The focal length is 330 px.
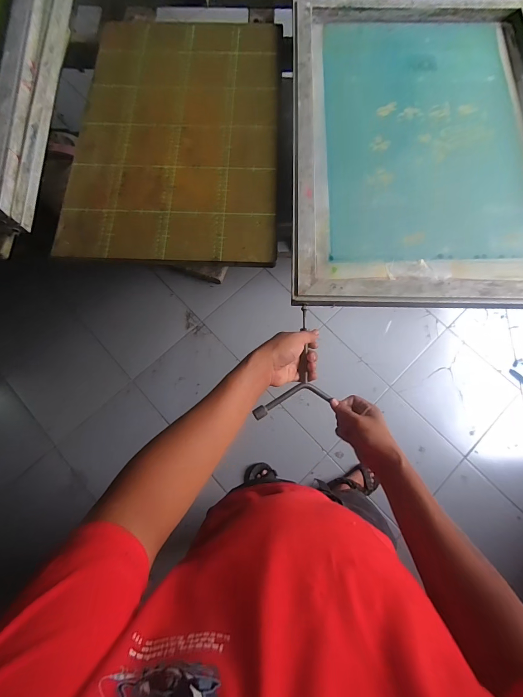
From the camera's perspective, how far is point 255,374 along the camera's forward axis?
1.432ft

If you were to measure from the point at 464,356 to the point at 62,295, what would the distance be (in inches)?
70.56

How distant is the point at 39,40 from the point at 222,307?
1.031 metres

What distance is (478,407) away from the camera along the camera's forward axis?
1419 millimetres

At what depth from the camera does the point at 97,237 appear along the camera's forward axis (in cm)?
58.0

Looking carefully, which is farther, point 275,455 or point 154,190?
point 275,455

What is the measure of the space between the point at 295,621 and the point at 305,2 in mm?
1032

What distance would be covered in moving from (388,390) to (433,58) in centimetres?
108.7

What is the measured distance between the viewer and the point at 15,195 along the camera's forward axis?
541mm

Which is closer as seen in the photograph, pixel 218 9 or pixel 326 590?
pixel 326 590

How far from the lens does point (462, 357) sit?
4.828 feet

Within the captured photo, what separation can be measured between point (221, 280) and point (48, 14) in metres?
0.975

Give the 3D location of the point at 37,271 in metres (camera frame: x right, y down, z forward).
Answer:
(-0.948, -0.327, 1.399)

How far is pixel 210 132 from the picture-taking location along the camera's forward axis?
0.641m

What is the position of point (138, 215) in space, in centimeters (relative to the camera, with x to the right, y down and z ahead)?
(-22.2, -24.0, 59.7)

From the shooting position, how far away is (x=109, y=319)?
58.16 inches

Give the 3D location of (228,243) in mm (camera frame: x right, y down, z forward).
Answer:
(-58, -185, 582)

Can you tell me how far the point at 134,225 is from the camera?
1.944ft

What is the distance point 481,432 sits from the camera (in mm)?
1390

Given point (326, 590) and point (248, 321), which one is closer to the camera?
point (326, 590)

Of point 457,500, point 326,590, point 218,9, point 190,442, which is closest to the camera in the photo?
point 326,590

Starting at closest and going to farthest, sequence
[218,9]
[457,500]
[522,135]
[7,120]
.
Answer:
[7,120], [522,135], [218,9], [457,500]

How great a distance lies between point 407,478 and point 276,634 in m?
0.284
